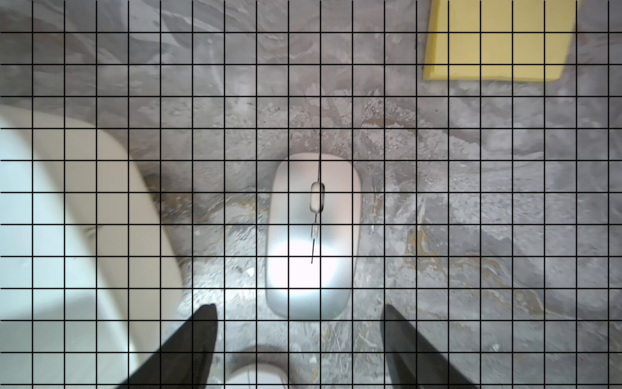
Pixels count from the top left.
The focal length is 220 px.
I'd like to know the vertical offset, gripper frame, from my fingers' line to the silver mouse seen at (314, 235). up 0.004 metres
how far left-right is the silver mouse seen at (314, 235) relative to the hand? right 0.009 metres
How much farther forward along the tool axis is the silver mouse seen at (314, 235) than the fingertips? 0.048 metres
